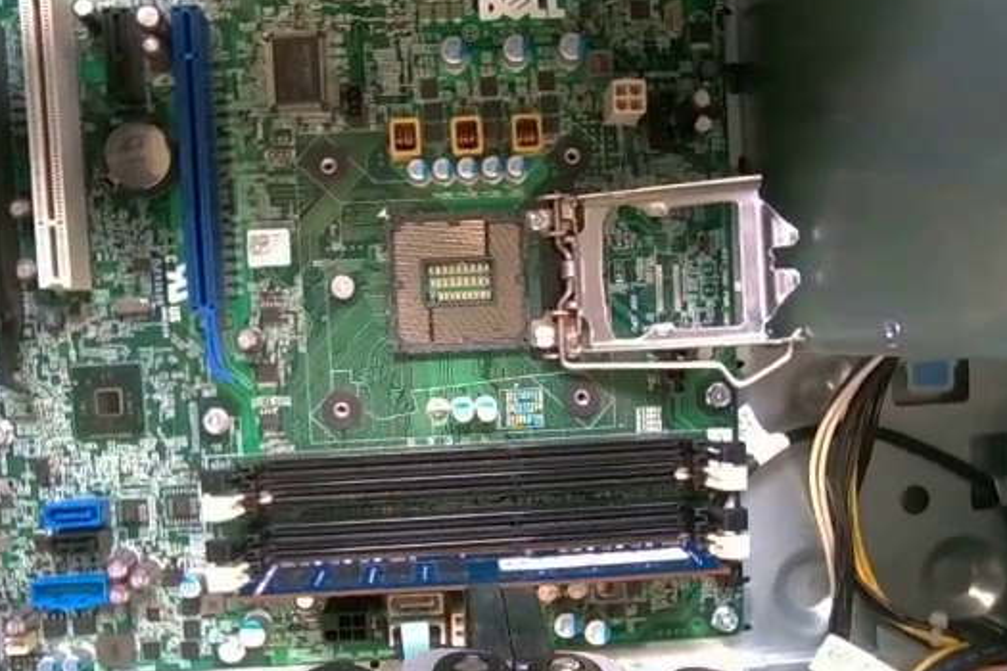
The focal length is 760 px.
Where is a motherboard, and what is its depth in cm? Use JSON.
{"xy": [334, 370], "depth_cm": 23.6}
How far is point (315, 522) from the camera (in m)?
0.23
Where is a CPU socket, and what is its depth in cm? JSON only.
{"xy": [457, 282], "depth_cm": 23.5}
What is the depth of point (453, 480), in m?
0.23
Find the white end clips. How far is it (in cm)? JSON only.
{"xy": [733, 547], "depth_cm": 22.4}
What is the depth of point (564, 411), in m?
0.24
